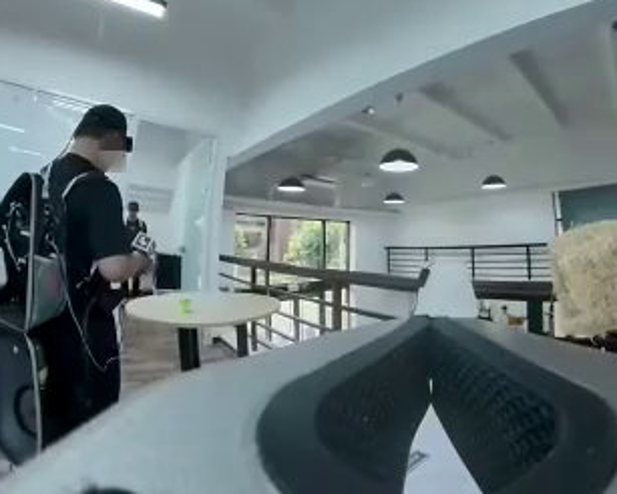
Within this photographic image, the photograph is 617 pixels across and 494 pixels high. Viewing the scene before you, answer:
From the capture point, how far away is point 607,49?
83.53 inches

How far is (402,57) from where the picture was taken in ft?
4.889

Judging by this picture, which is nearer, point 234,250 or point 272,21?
point 272,21

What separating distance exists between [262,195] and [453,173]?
181.68 inches

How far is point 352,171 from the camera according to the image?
6.923m

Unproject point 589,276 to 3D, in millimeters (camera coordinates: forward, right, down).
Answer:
(128, 155, 27)

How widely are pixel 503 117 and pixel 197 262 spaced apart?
19.426ft

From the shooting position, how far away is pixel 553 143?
16.408ft

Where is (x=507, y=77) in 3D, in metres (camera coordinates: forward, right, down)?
(3.567, 2.992, -2.649)

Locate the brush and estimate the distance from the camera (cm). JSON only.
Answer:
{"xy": [609, 280], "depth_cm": 11.9}

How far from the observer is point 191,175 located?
13.089ft

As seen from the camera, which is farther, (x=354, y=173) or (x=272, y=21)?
(x=354, y=173)

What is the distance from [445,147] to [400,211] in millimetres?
2298

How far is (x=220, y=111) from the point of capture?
140.65 inches

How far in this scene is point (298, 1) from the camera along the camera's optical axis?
270.6 cm

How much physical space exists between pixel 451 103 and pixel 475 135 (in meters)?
1.606

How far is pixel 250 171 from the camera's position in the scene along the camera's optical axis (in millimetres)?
6429

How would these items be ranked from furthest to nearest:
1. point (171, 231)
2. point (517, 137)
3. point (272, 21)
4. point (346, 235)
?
point (346, 235) → point (517, 137) → point (171, 231) → point (272, 21)
